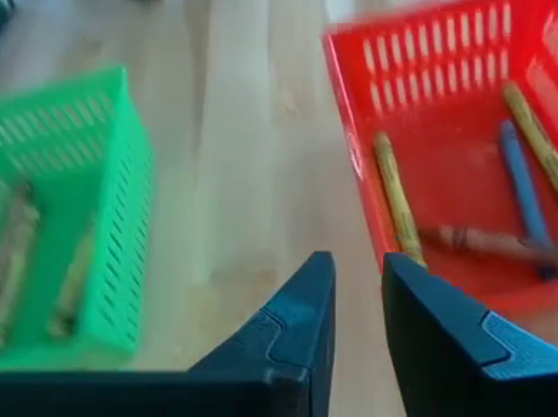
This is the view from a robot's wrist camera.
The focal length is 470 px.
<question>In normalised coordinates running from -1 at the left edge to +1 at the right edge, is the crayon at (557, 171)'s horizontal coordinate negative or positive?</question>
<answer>positive</answer>
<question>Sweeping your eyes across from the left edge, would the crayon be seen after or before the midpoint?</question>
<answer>after</answer>
